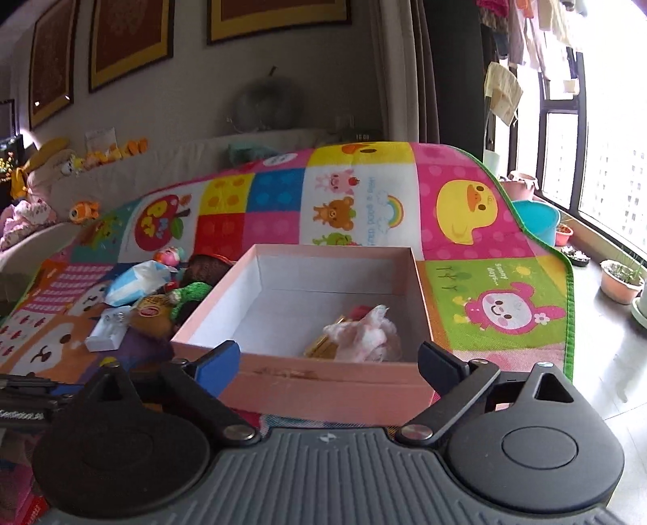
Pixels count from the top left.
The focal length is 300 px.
I'm trying to tell which is farther from the camera, the small pink toy at (170, 255) or the box at (324, 380). Reply in plain English.
=> When the small pink toy at (170, 255) and the box at (324, 380) are compared by camera distance, the farther is the small pink toy.
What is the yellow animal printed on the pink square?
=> It is a cartoon duck.
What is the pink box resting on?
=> The colourful mat.
Report the depth value at the surface at (299, 239). Answer in inches. Reply in plain English.
=> From the viewpoint of this photo, the surface at (299, 239) is 19.5 inches away.
The surface at (535, 291) or the surface at (192, 293): which one is farther away from the camera? Reply in plain English.
=> Of the surface at (535, 291) and the surface at (192, 293), the one farther from the camera is the surface at (535, 291).
Guess how far the blue bucket at (535, 220) is from the lens. Answer in inches. Reply in plain English.
=> The estimated depth of the blue bucket at (535, 220) from the camera is 39.1 inches.
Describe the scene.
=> A bright living room has a colourful, cartoon-patterned mat with an open pink box and a pile of small items on it. A pale sofa with toys along it stands behind, below framed pictures. On the right, potted plants and hanging laundry are near a large window, and a black gripper fills the bottom of the view.
